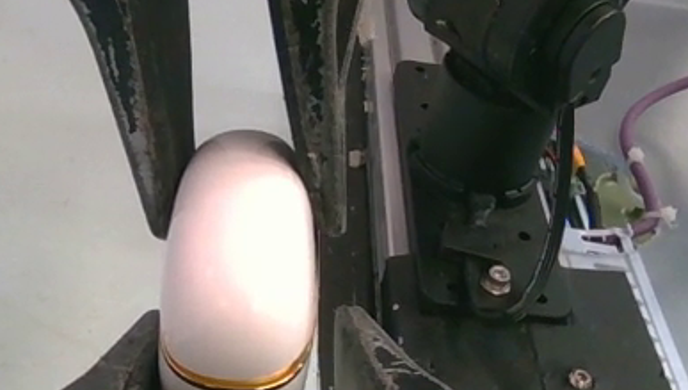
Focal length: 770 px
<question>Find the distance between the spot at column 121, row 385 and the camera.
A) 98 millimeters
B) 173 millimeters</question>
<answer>A)</answer>
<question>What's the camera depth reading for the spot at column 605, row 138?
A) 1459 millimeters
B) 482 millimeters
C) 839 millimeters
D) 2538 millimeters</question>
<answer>B)</answer>
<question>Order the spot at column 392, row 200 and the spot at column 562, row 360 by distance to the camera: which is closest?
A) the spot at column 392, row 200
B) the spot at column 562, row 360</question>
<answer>B)</answer>
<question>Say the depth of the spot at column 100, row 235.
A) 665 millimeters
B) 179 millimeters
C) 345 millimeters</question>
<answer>C)</answer>
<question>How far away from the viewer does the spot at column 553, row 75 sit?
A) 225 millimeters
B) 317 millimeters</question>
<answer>B)</answer>
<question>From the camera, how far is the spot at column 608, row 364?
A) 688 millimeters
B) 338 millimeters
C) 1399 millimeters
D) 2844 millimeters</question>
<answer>B)</answer>
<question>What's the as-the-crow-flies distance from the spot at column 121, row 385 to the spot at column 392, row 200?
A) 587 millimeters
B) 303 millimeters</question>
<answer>B)</answer>
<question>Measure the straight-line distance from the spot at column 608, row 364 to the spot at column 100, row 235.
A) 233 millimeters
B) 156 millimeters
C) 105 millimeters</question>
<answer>A)</answer>
